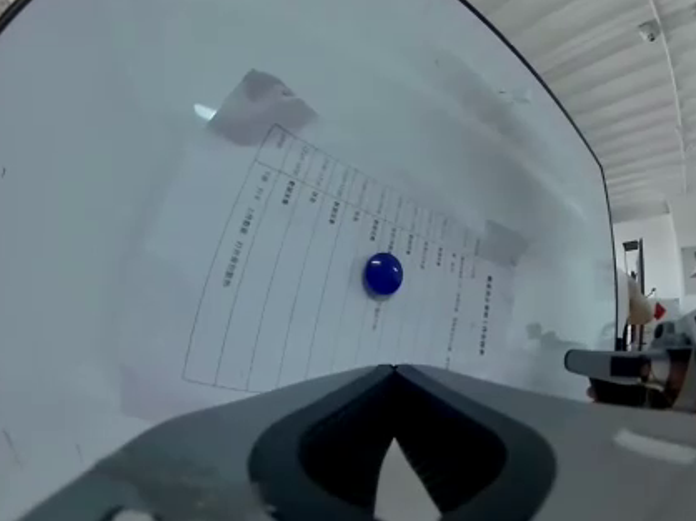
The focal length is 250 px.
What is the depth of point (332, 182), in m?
0.16
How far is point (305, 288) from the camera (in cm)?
14.0
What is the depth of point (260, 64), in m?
0.14
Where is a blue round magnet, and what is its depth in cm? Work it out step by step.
Pixel: (383, 273)
Edge pixels: (382, 253), (382, 295)
Apparent size = 295 − 253 = 42 px
Physical size ≈ 2.7 cm
Depth = focal length × physical size / apparent size = 250 × 2.7 / 42 = 16.1 cm
